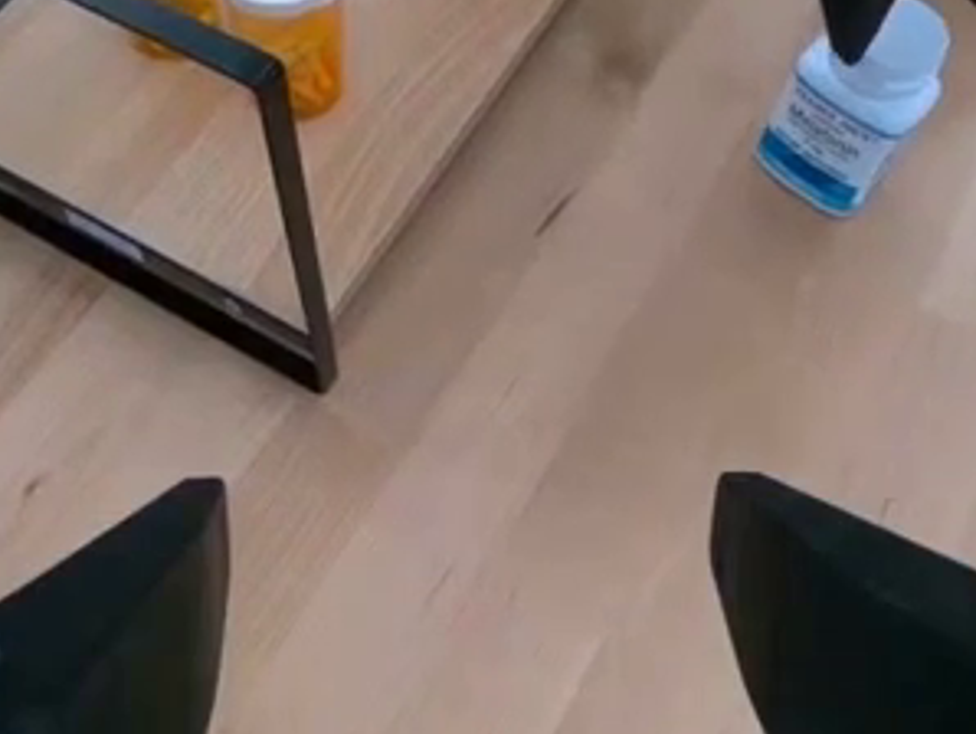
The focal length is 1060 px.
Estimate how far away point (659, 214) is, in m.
0.452
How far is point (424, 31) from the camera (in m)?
0.440
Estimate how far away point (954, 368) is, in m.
0.417
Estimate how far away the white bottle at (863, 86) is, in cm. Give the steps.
True size: about 8.8 cm
Edge pixels: (789, 189), (924, 3)
Size in pixels = sqrt((924 - 789)^2 + (189 - 3)^2) = 230 px
Distance from the camera = focal length * true size / size in pixels = 1060 * 8.8 / 230 = 40.6 cm
